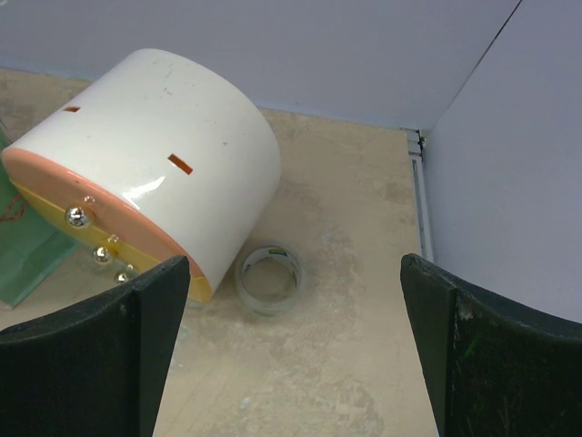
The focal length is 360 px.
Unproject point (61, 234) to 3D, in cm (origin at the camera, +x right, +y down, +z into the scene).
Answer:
(-31.1, 1.5, 46.7)

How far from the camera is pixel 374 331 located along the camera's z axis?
0.506 metres

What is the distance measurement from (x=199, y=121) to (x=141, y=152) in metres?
0.061

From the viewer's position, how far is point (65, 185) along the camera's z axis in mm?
287

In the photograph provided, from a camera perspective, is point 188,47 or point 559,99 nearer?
point 559,99

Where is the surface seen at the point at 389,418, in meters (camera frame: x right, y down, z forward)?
(0.119, 0.251, 0.456)

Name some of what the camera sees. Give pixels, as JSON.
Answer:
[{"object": "clear tape roll", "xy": [268, 278]}]

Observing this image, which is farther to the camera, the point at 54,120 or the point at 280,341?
the point at 280,341

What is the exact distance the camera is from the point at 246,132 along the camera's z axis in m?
0.354

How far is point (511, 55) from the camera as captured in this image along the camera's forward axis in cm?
49.7

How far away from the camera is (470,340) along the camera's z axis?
9.0 centimetres

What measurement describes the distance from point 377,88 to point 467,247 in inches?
12.60

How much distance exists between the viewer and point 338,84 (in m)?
0.641

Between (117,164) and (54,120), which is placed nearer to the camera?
(117,164)

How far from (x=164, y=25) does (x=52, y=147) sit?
14.96 inches

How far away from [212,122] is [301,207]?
277 millimetres

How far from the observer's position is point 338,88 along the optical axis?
0.649 m

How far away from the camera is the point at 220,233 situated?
1.114ft
